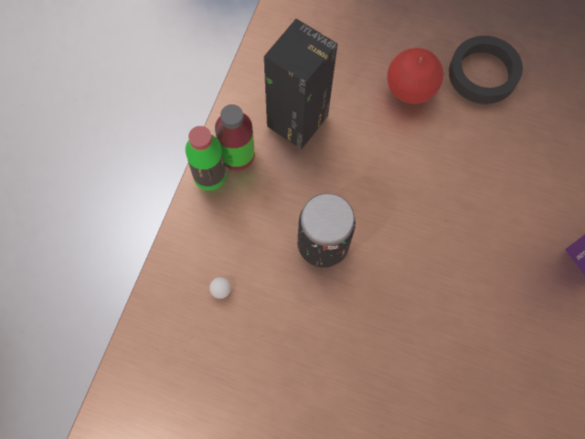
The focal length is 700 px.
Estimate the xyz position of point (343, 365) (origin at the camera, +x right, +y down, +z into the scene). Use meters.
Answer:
(0.068, 0.195, 0.938)

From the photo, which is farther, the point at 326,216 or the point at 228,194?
the point at 228,194

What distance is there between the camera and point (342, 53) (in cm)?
109.8

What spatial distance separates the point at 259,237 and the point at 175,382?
23.2 centimetres

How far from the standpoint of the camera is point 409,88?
101.3 centimetres

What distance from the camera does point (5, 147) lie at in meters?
1.931

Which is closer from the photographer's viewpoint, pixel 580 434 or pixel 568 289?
pixel 580 434

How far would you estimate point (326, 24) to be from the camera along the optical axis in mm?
1115

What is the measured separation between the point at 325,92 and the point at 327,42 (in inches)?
4.02

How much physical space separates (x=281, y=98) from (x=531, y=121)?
0.391 m

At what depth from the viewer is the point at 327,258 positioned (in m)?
0.933

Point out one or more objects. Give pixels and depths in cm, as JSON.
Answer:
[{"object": "bottle", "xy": [205, 158], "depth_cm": 92.5}, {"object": "jar", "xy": [325, 230], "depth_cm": 88.4}, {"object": "ball", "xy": [219, 287], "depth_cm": 94.1}]

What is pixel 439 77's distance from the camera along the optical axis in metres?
1.016

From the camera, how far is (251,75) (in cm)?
108.3

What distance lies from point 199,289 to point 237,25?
129.5cm

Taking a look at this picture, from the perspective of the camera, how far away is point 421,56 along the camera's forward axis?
1012mm

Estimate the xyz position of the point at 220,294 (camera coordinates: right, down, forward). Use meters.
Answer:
(-0.097, 0.102, 0.944)
